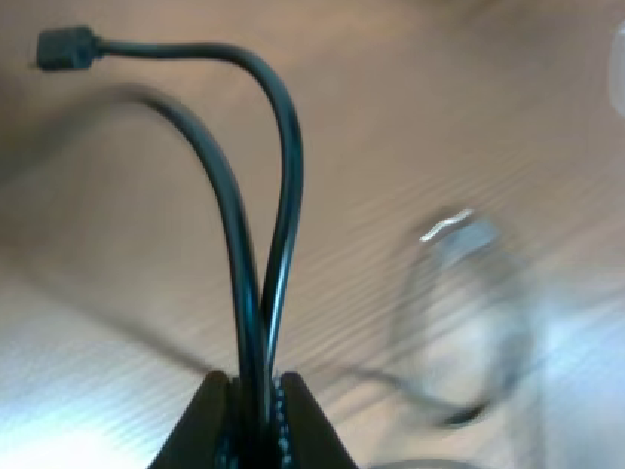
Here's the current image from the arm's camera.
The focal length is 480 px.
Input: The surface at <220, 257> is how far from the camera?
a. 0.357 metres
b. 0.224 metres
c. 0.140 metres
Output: b
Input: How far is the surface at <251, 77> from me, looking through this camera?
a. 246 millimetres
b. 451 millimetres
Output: a
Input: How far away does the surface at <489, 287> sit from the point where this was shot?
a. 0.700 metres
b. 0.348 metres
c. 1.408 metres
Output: b
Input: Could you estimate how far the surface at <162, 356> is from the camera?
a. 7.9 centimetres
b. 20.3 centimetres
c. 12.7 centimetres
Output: b
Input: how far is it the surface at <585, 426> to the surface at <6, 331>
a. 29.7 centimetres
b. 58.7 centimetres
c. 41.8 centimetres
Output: c
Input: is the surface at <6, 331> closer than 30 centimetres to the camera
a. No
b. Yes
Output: b
